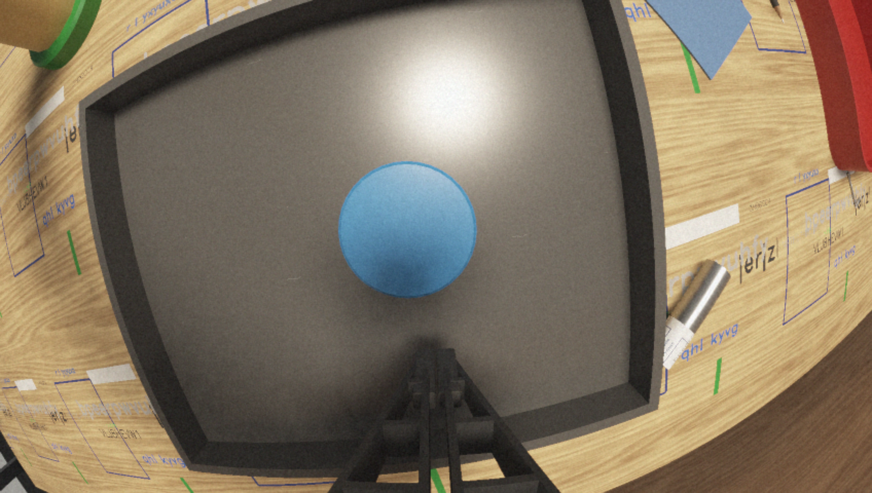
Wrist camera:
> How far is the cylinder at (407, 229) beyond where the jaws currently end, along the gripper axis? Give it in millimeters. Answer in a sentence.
Along the gripper's pointing direction, the cylinder at (407, 229) lies ahead of the fingertips by 13 mm.
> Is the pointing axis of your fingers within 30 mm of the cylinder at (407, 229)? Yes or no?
no
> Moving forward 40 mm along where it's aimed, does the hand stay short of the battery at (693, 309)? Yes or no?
no
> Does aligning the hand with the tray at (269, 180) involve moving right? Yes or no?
no
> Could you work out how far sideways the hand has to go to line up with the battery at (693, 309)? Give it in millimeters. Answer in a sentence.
To be in line with the battery at (693, 309), the fingertips should slide 152 mm right.
